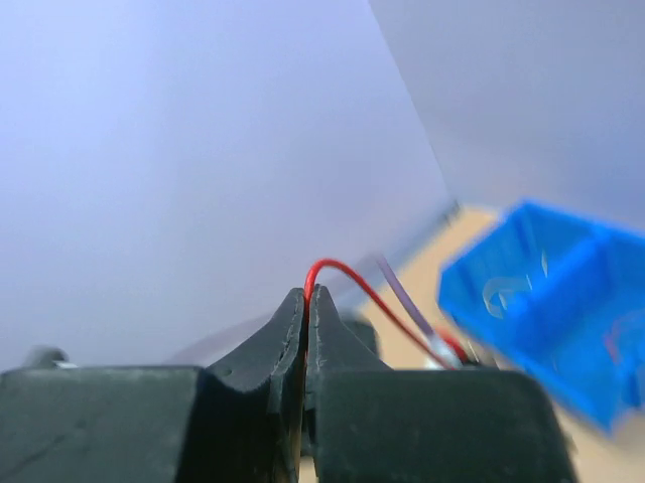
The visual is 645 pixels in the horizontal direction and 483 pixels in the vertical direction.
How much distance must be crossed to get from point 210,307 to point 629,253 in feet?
2.25

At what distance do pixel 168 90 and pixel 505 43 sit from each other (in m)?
0.51

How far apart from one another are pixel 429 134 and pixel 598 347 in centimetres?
51.5

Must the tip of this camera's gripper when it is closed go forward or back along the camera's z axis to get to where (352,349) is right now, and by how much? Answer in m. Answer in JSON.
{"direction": "back", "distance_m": 0.063}

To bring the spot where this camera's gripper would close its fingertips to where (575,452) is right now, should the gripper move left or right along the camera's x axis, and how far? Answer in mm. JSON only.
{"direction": "right", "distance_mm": 313}

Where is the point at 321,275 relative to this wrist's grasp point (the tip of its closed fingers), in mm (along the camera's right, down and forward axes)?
(0, 46, 686)

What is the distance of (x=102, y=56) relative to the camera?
54.4cm

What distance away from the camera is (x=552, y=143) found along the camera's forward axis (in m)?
0.66

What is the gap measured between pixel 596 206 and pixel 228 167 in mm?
640

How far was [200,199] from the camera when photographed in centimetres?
67.4

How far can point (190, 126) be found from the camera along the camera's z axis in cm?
63.0

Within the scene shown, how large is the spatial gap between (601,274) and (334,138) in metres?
0.49

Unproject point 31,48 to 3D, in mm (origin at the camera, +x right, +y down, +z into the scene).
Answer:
(-377, -252, 508)

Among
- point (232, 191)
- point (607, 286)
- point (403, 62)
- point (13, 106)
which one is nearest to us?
point (13, 106)

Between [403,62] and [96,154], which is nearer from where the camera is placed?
[96,154]

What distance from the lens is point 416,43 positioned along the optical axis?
27.88 inches

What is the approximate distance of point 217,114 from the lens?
0.64 m

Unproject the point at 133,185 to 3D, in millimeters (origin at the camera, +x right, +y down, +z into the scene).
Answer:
(-298, -92, 618)

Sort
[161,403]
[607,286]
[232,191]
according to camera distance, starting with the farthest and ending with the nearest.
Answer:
[232,191], [607,286], [161,403]

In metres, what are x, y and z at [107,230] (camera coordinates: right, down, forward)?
(-0.341, -0.021, 0.621)

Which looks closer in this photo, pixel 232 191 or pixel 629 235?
pixel 629 235

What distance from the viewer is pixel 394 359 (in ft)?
2.34

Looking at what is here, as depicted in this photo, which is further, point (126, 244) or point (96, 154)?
point (126, 244)

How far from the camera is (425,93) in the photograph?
783mm

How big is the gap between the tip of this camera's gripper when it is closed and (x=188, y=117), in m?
0.56

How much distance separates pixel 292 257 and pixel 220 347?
0.750 ft

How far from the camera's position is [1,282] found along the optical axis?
57.3 centimetres
